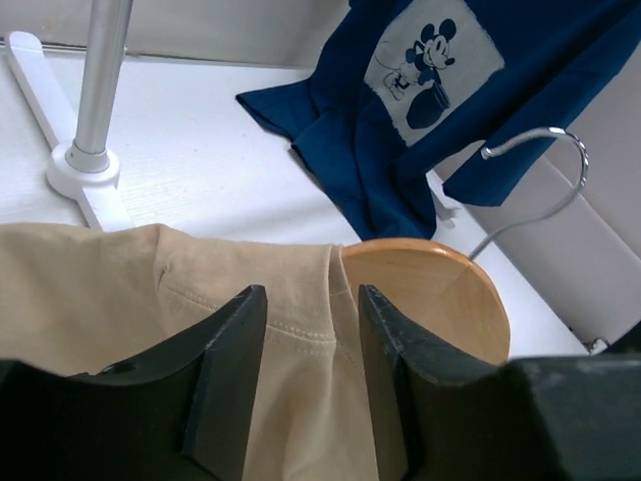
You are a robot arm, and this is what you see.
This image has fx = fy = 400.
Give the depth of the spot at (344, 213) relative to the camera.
Close to 55.4 centimetres.
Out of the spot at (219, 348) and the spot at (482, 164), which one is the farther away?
It would be the spot at (482, 164).
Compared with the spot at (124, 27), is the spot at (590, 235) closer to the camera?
no
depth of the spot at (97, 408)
It's 4.5 centimetres away.
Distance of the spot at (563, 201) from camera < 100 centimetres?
yes
